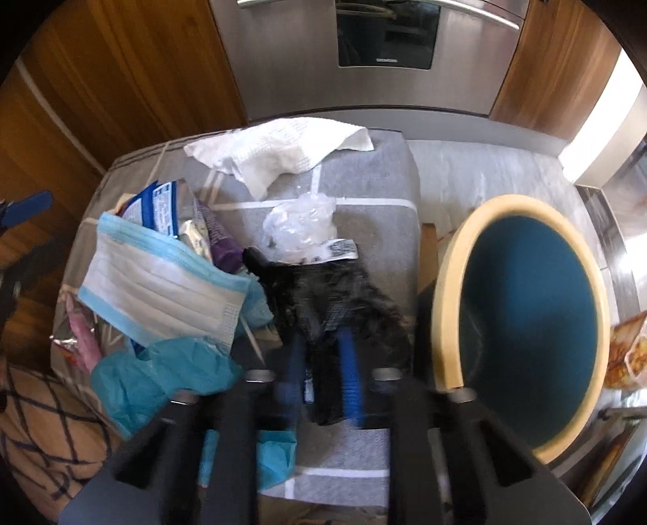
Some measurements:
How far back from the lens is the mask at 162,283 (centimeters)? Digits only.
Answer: 16.1
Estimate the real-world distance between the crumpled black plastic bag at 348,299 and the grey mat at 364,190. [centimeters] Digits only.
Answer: 14.7
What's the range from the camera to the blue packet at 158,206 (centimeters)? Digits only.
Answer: 18.7
